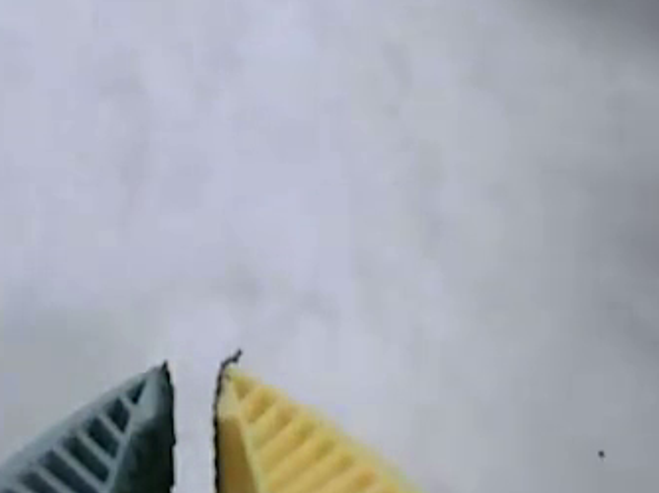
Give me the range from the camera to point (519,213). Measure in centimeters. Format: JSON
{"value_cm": 17.9}
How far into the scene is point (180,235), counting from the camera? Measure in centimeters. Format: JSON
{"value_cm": 16.7}
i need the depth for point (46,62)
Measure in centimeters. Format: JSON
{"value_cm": 17.3}
